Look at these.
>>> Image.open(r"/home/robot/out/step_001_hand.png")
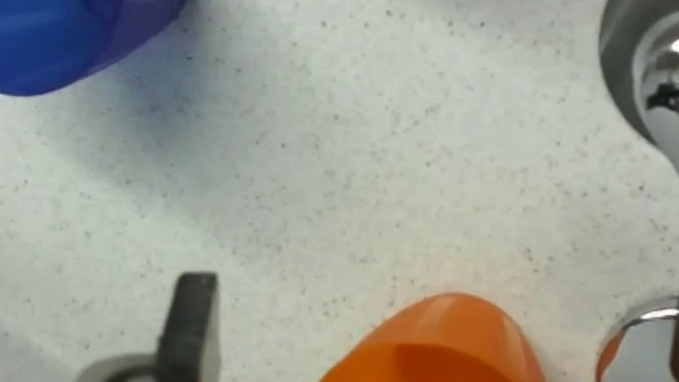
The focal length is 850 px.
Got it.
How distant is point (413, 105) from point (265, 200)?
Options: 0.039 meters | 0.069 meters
0.069 meters
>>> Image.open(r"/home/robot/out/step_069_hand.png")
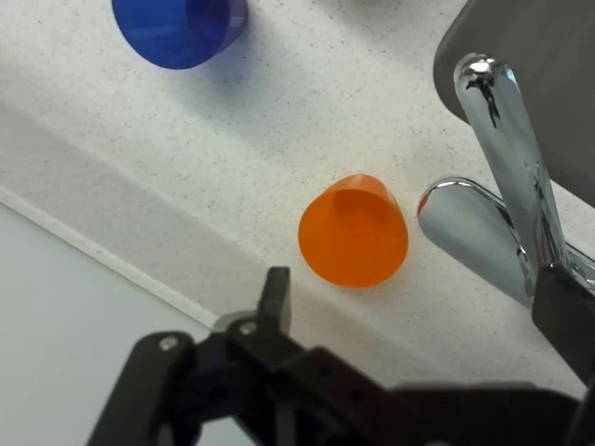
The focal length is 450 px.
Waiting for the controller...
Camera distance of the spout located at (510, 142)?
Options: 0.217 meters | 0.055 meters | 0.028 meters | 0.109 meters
0.217 meters
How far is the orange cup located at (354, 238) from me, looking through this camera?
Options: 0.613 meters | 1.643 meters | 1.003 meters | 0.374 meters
0.374 meters
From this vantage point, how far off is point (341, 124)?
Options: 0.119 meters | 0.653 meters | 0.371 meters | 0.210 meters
0.371 meters
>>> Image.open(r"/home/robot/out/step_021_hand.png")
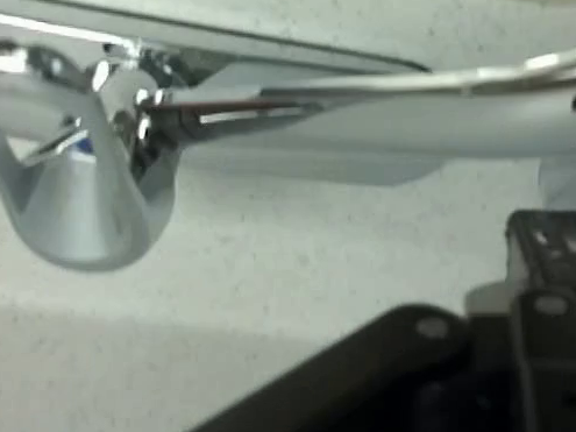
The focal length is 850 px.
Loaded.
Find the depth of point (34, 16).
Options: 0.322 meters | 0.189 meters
0.322 meters
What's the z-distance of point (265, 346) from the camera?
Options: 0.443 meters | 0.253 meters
0.443 meters
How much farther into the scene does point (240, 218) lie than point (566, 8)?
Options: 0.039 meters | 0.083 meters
0.083 meters
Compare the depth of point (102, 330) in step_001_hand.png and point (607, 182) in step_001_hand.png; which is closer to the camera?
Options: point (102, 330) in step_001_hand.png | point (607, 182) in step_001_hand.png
point (607, 182) in step_001_hand.png
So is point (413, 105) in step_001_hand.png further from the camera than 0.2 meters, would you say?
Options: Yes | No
Yes
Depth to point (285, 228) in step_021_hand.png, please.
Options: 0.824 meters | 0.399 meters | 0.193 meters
0.399 meters
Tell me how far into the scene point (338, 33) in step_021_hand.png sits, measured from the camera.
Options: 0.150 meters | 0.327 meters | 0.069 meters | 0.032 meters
0.327 meters
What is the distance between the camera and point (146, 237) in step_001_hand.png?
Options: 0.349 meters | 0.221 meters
0.349 meters
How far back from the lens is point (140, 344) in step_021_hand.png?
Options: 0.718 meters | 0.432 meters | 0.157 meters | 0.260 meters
0.432 meters
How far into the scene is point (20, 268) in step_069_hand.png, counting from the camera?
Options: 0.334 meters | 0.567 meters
0.334 meters
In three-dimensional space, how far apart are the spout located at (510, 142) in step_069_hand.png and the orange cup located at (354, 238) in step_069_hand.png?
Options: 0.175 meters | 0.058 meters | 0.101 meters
0.175 meters
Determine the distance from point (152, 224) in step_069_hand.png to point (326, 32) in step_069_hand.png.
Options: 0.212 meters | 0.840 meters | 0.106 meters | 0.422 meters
0.212 meters
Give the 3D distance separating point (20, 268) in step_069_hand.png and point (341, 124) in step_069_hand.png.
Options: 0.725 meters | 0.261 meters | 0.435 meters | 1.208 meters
0.261 meters
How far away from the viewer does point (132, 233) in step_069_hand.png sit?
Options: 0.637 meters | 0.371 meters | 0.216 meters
0.371 meters
